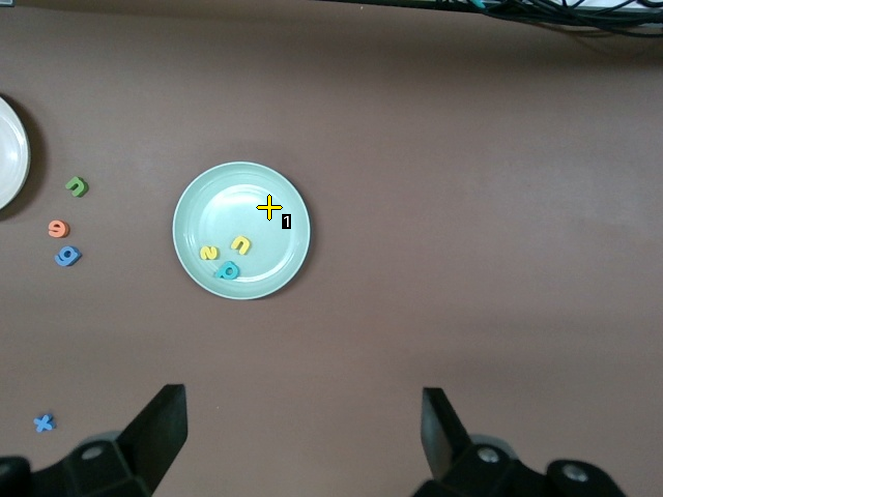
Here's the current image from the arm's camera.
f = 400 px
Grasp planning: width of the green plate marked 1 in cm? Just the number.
19.9

